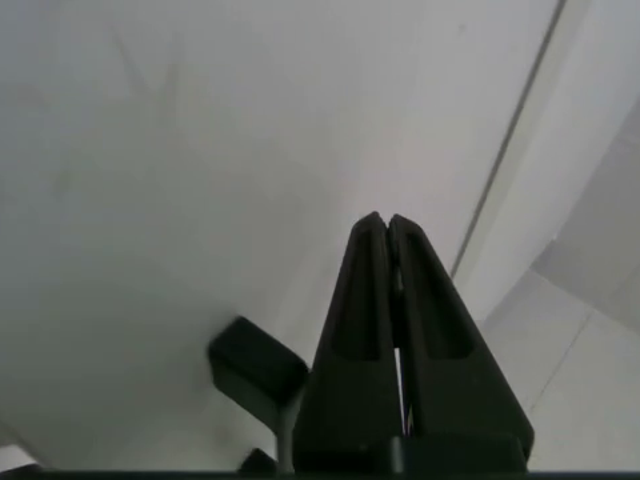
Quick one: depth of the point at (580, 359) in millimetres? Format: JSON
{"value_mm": 793}

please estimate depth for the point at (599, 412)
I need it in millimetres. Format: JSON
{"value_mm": 719}

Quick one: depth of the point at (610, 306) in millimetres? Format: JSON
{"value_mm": 887}

